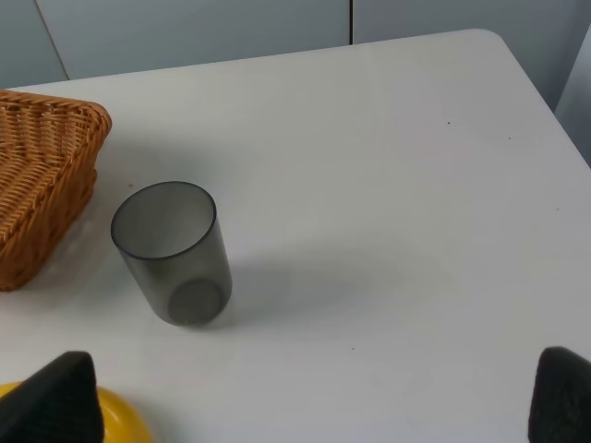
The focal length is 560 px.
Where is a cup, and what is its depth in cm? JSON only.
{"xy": [164, 228], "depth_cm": 39.6}
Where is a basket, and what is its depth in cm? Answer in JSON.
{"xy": [52, 136], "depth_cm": 50.4}
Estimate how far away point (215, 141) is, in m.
0.557
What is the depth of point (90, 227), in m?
0.487
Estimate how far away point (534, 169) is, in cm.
51.3
